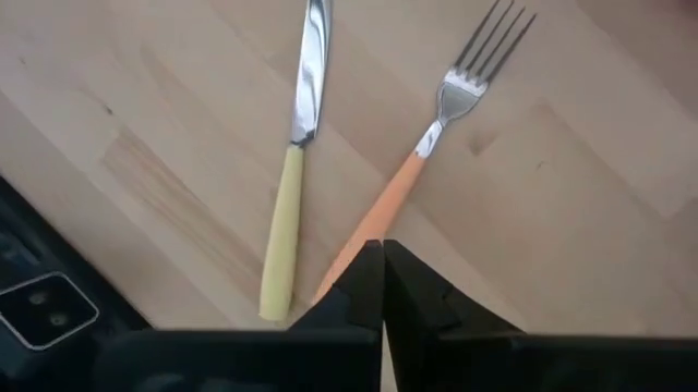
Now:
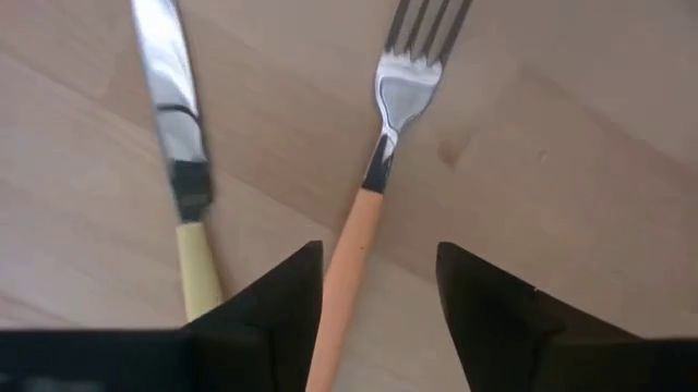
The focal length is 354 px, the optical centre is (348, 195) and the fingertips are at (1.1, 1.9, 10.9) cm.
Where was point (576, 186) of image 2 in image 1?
[561, 192]
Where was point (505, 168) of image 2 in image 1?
[513, 166]
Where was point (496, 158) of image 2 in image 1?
[509, 157]
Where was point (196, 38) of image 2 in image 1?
[335, 36]
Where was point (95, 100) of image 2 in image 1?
[263, 59]
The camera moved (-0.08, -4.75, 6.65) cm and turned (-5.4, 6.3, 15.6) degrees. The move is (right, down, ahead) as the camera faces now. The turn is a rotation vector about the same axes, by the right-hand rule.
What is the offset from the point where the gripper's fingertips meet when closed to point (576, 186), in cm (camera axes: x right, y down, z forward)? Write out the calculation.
Same point in image 1: (561, 192)
Lens distortion: small
With the camera's turn undone = (561, 192) rotated by (5.4, -6.3, -15.6) degrees = (501, 110)
Parallax in y = 110 − 186 = -76 px
Pixels from centre = 110 − 195 = -85 px
Depth = (focal length × move down − pixels from centre × move ahead) / parallax = (354 × (-4.75) − (-85) × 6.65) / (-76) = (-1681.5 − (-565.25)) / (-76) = -1116.25 / (-76) = 14.7 cm
Right of the camera = (x − centre x) × depth / focal length = (576 − 348) × 14.7 / 354 = 9.5 cm
Down from the camera = (y − centre y) × depth / focal length = (186 − 195) × 14.7 / 354 = -0.4 cm
Offset = (right, down, depth) − fingertips = (9.5, -0.4, 14.7) − (1.1, 1.9, 10.9) = (8.4, -2.3, 3.8) cm
Between the fingers? no
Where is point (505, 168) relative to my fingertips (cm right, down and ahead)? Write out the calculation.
Same point in image 1: (513, 166)
Lens distortion: small
With the camera's turn undone = (513, 166) rotated by (5.4, -6.3, -15.6) degrees = (453, 97)
Parallax in y = 97 − 168 = -71 px
Pixels from centre = 97 − 195 = -98 px
Depth = (focal length × move down − pixels from centre × move ahead) / parallax = (354 × (-4.75) − (-98) × 6.65) / (-71) = (-1681.5 − (-651.7)) / (-71) = -1029.8 / (-71) = 14.5 cm
Right of the camera = (x − centre x) × depth / focal length = (505 − 348) × 14.5 / 354 = 6.4 cm
Down from the camera = (y − centre y) × depth / focal length = (168 − 195) × 14.5 / 354 = -1.1 cm
Offset = (right, down, depth) − fingertips = (6.4, -1.1, 14.5) − (1.1, 1.9, 10.9) = (5.3, -3.0, 3.6) cm
Between the fingers? no
